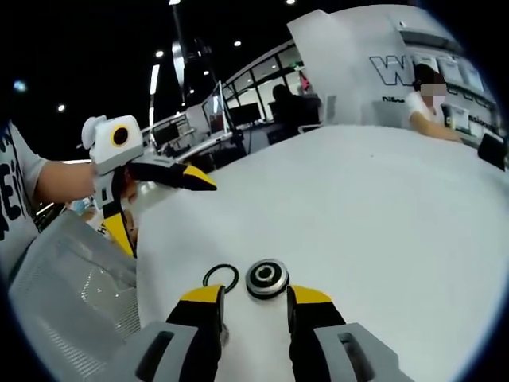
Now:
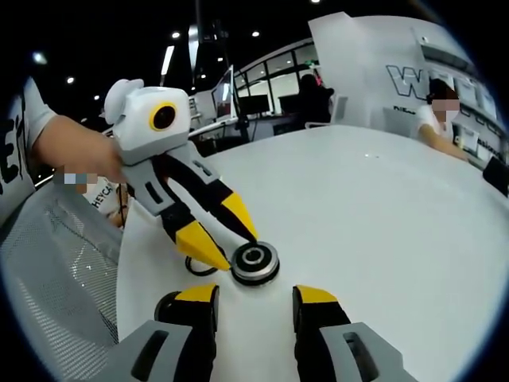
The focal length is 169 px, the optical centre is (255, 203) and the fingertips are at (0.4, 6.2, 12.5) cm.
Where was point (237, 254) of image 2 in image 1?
[250, 272]
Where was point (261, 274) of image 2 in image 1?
[273, 289]
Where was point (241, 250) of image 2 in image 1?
[254, 268]
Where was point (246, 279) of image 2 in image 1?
[259, 294]
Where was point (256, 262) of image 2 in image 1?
[268, 278]
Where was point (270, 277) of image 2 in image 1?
[281, 290]
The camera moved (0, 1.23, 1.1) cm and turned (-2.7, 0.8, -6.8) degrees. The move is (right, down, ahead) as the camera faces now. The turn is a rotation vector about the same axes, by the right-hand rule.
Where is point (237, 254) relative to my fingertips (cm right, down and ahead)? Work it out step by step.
In image 1: (250, 272)
Lens distortion: small
Corrected for the turn = (250, 272) rotated by (2.7, -0.8, 6.8) degrees = (240, 262)
Disparity in y = 262 - 254 = 8 px, too small to triangulate
Depth by eye ≈ 14.9 cm
Right of the camera ≈ -1.7 cm
Down from the camera ≈ 4.7 cm
From the fingertips = (right, down, depth) - fingertips = (-1.7, 4.7, 14.9) - (0.4, 6.2, 12.5) = (-2.1, -1.5, 2.4) cm
Would closing now pinch that exact spot? no
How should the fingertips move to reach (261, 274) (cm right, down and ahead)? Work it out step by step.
In image 1: (273, 289)
Lens distortion: small
Corrected for the turn = (273, 289) rotated by (2.7, -0.8, 6.8) degrees = (261, 280)
Disparity in y = 280 - 274 = 6 px, too small to triangulate
Depth by eye ≈ 12.8 cm
Right of the camera ≈ 0.5 cm
Down from the camera ≈ 5.8 cm
From the fingertips = (right, down, depth) - fingertips = (0.5, 5.8, 12.8) - (0.4, 6.2, 12.5) = (0.1, -0.4, 0.3) cm
Would closing now pinch that exact spot? yes
